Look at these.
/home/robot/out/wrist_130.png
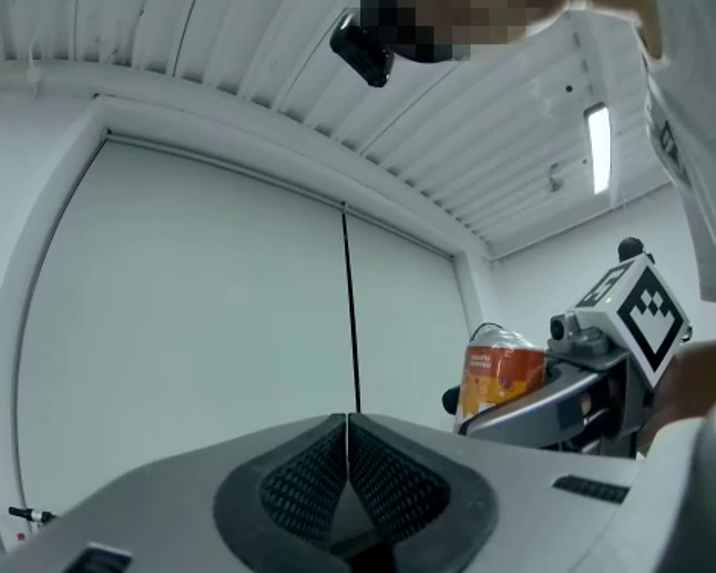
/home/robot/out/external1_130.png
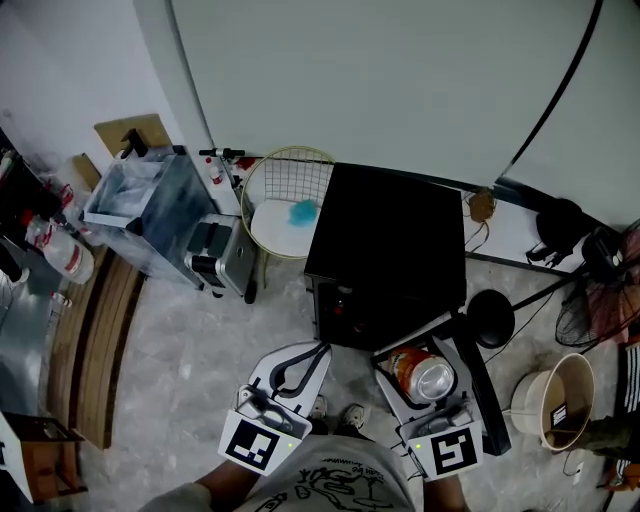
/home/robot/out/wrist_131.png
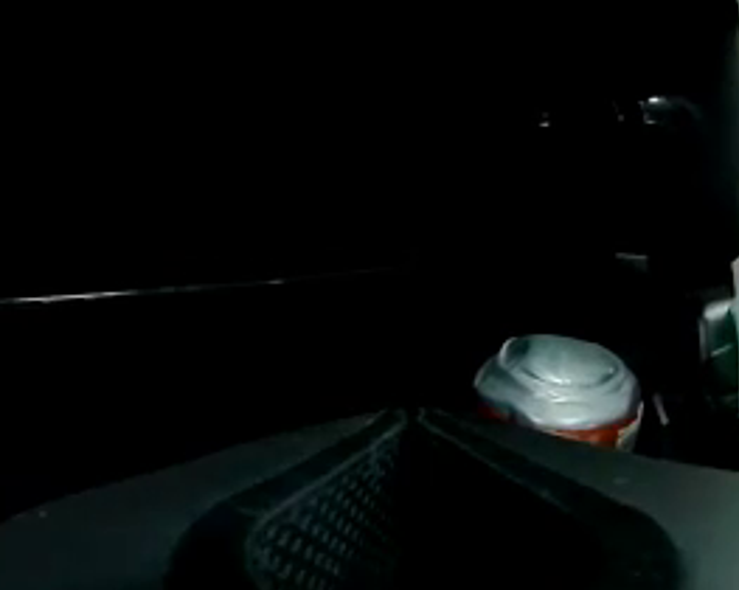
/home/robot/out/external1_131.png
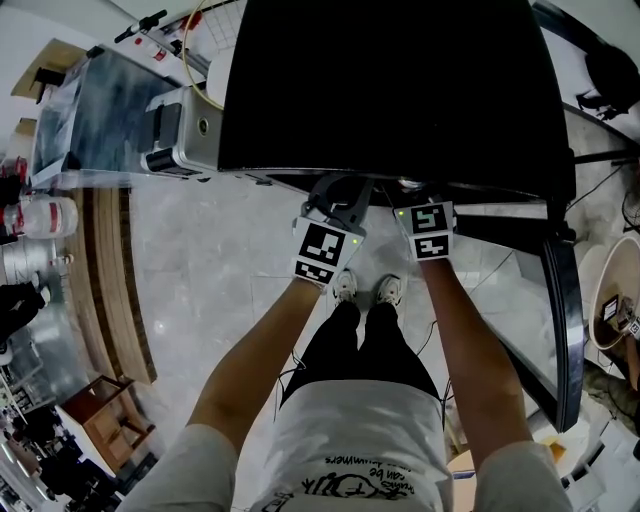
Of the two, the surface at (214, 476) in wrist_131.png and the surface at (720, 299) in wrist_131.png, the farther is the surface at (720, 299) in wrist_131.png.
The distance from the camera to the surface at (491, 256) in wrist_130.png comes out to 2.9 metres.
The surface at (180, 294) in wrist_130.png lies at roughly 0.9 metres from the camera.
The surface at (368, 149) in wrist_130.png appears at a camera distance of 1.7 metres.
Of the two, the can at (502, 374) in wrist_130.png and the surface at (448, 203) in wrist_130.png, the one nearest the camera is the can at (502, 374) in wrist_130.png.
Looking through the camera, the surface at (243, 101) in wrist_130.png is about 1.1 metres away.
